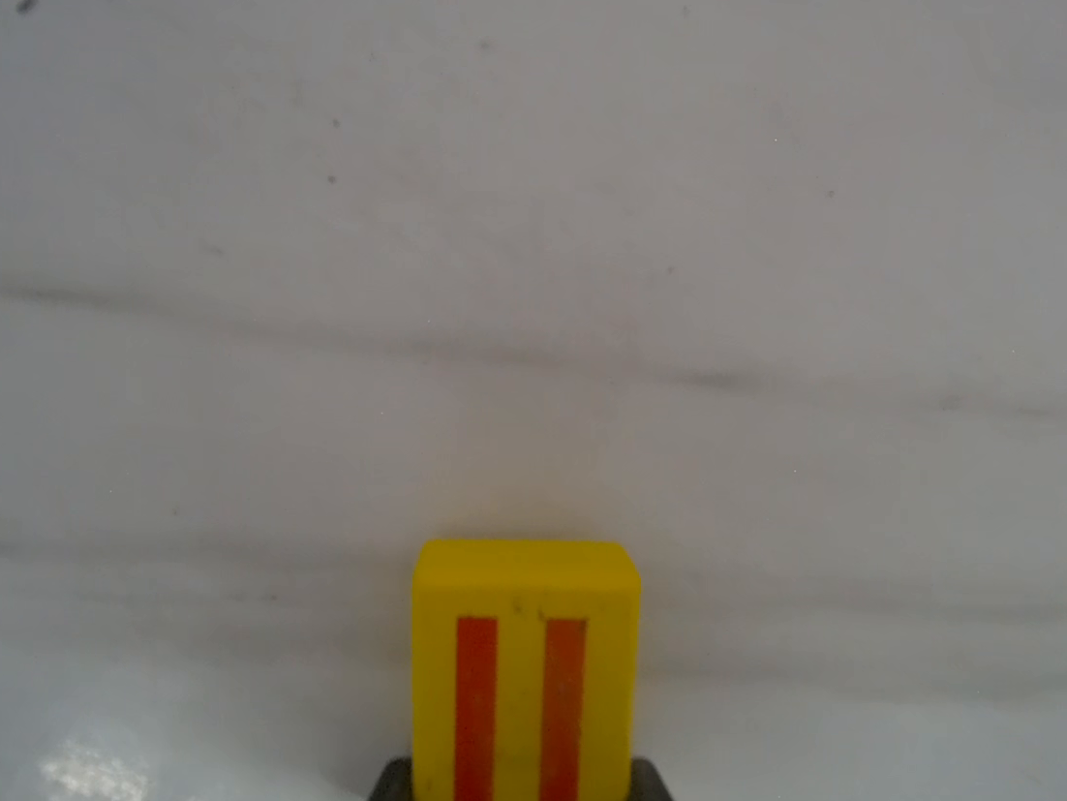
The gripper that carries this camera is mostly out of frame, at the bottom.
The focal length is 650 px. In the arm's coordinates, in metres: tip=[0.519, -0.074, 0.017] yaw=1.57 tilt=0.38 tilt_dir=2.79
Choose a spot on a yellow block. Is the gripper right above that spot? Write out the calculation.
Yellow block: at (524, 672)
Going straight down, the gripper lands at: (521, 800)
Offset right in the image ≈ -0.001 m
Offset up in the image ≈ 0.025 m
Image right, in the arm's axes = (cos(yaw), sin(yaw)) = (cos(1.57), sin(1.57)) = (0.001, 1.000)
Image up, in the arm's axes = (-sin(yaw), cos(yaw)) = (-1.000, 0.001)
Move = offset right × image right + offset up × image up = -0.001 × (0.001, 1.000) + 0.025 × (-1.000, 0.001) = (-0.025, -0.001) m
Target = tip + move = (0.519, -0.074) + (-0.025, -0.001) = (0.494, -0.075) m
Length of the move = √((-0.025)² + (-0.001)²) = 0.025 m
Lined up (within 0.02 m)? 0.025 ≥ 0.02, so no
